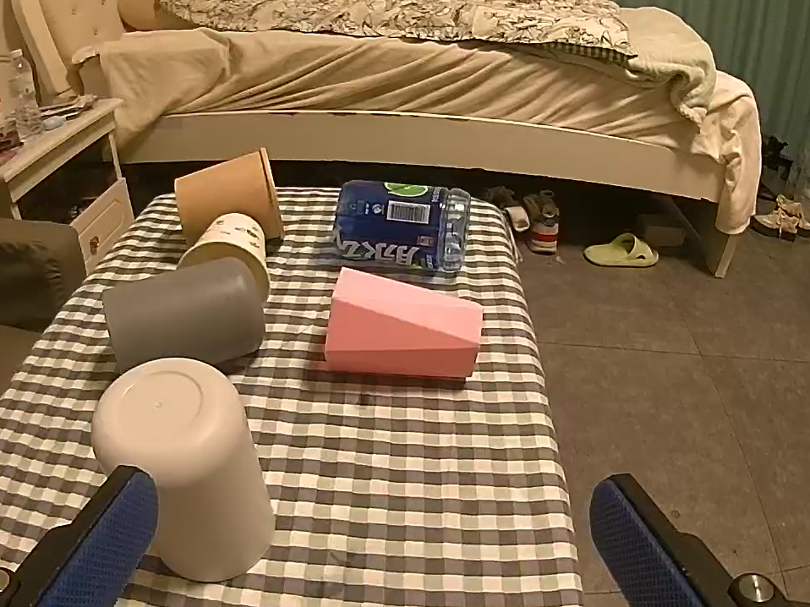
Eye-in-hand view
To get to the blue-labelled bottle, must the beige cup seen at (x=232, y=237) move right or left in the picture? right
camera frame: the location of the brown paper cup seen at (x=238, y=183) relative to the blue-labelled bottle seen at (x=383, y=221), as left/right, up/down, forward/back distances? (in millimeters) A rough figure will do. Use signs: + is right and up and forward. -126, +38, +8
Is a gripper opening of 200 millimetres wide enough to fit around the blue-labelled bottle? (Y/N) Y.
